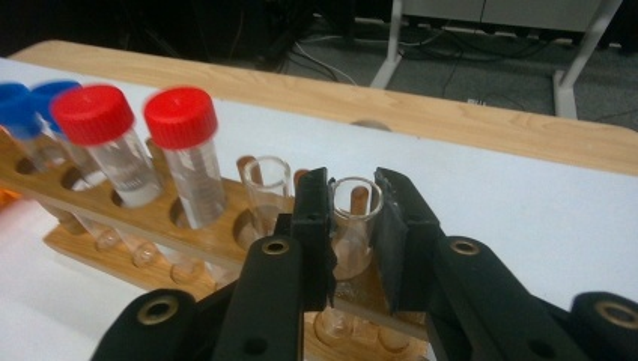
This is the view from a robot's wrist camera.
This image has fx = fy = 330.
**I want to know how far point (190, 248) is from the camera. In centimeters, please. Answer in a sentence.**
The estimated depth of point (190, 248) from the camera is 12.3 cm.

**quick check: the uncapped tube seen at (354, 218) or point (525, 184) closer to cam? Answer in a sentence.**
When the uncapped tube seen at (354, 218) and point (525, 184) are compared by distance to the camera, the closer is the uncapped tube seen at (354, 218).

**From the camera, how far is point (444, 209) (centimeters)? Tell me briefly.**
Measured from the camera, point (444, 209) is 23.0 cm away.

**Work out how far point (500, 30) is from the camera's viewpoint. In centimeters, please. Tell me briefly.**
Point (500, 30) sits 177.5 cm from the camera.

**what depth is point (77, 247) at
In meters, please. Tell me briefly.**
Measured from the camera, point (77, 247) is 0.205 m away.

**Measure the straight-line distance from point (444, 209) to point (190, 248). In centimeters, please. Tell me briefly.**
distance from point (444, 209) to point (190, 248) is roughly 17.4 cm

